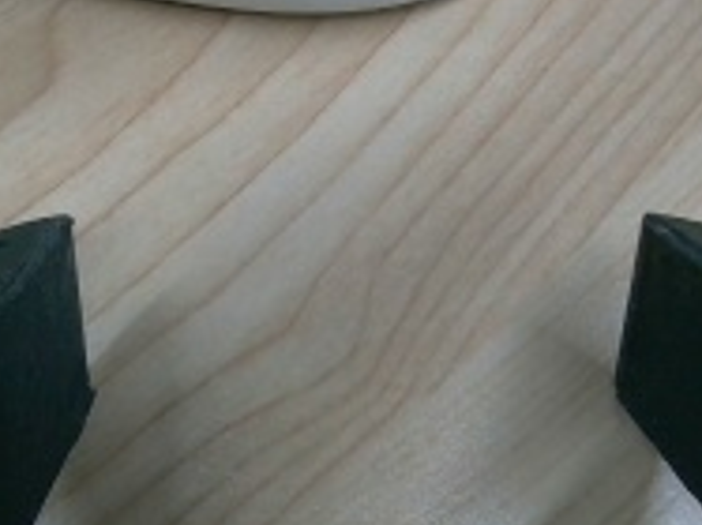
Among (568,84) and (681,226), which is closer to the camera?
(681,226)

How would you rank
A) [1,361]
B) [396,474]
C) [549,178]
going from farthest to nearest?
1. [549,178]
2. [396,474]
3. [1,361]

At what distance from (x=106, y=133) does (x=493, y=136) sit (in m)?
0.06

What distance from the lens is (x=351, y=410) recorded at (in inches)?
4.09

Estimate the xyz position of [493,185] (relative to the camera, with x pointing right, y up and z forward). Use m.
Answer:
(0.021, 0.011, 0.121)

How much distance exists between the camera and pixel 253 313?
109mm

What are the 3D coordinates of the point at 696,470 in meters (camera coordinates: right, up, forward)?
(0.032, -0.020, 0.078)

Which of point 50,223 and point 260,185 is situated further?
point 260,185

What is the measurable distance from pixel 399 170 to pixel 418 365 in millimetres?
30

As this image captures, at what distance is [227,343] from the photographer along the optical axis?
4.21 inches

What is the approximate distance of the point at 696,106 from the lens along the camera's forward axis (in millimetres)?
130

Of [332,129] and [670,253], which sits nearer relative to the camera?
[670,253]

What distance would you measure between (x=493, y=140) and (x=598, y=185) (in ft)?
0.06

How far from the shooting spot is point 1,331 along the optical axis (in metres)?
0.07

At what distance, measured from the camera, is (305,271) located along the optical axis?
113mm

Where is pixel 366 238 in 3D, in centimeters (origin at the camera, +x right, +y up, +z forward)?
(0.2, 0.3, 11.6)

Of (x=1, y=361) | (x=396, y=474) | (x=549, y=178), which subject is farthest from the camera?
(x=549, y=178)

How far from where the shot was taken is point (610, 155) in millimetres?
125

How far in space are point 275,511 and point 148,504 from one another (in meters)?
0.02

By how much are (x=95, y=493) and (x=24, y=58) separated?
7.0cm

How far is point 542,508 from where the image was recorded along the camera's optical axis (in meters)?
0.10

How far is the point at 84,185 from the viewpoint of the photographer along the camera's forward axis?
0.12m
